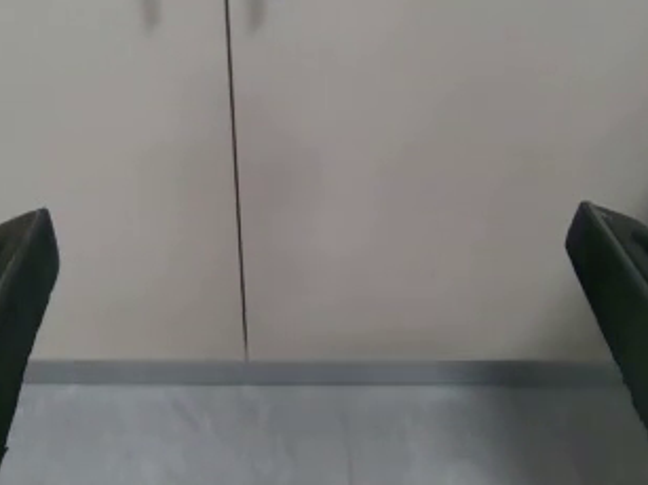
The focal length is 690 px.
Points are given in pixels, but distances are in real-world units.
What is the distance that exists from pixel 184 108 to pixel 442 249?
29.0 centimetres

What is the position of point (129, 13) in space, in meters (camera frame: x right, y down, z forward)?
(-0.147, -0.171, 0.508)

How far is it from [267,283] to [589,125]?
0.33 m

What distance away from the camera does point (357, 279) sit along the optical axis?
713 millimetres

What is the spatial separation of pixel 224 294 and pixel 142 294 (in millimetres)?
85

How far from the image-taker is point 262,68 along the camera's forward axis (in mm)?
550

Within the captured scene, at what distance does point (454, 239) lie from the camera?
68.7cm

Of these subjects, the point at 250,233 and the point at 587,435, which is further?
the point at 587,435

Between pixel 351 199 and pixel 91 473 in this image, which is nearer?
pixel 351 199

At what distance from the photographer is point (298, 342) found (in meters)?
0.77

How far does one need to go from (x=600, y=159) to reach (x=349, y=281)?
260mm

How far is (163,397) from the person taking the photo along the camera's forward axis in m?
0.86

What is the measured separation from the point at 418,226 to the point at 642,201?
0.21 m

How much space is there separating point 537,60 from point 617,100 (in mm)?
86

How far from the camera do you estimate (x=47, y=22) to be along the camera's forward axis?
506 millimetres

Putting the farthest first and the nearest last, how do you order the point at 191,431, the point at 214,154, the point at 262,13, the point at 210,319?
the point at 191,431 > the point at 210,319 > the point at 214,154 > the point at 262,13

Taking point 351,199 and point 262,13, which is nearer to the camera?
point 262,13

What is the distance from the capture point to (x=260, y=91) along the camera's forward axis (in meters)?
0.56

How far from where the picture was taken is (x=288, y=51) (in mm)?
542

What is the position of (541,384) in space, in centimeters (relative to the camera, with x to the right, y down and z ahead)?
(27.9, 18.6, 91.2)

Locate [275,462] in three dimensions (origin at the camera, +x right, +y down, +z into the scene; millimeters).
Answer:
(-60, 264, 812)

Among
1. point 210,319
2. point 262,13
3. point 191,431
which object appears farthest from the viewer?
point 191,431

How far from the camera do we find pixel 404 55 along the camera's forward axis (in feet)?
1.82
